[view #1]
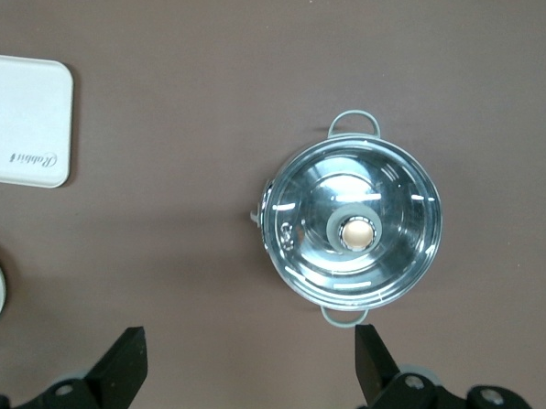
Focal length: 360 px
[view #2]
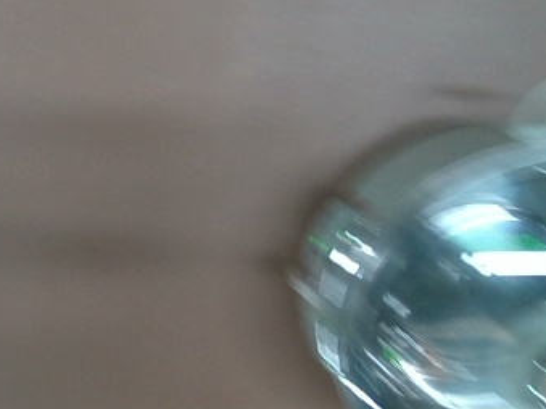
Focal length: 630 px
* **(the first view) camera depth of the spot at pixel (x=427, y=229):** 49cm
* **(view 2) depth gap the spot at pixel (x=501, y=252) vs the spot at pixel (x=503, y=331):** 10cm
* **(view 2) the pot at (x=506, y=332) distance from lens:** 37cm
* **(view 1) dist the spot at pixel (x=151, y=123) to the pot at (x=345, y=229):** 39cm
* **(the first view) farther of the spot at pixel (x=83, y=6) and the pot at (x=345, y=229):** The spot at pixel (x=83, y=6)
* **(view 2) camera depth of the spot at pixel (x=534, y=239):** 48cm
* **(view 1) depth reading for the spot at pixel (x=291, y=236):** 52cm
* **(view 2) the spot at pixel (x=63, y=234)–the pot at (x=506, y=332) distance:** 33cm
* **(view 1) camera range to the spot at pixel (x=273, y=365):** 65cm
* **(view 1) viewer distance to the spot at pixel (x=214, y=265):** 64cm
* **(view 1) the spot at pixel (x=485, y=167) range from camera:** 59cm
